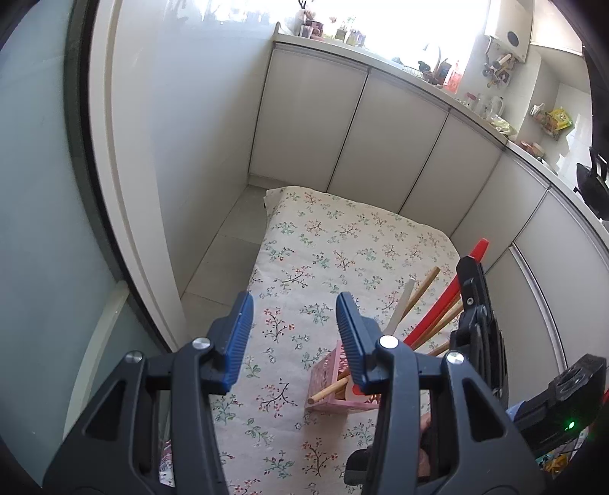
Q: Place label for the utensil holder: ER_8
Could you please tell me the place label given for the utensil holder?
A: The place label for the utensil holder is ER_8.
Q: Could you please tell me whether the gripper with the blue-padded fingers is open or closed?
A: The gripper is open.
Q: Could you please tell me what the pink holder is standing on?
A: The table with the floral cloth
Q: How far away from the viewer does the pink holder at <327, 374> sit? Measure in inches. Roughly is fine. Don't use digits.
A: nine inches
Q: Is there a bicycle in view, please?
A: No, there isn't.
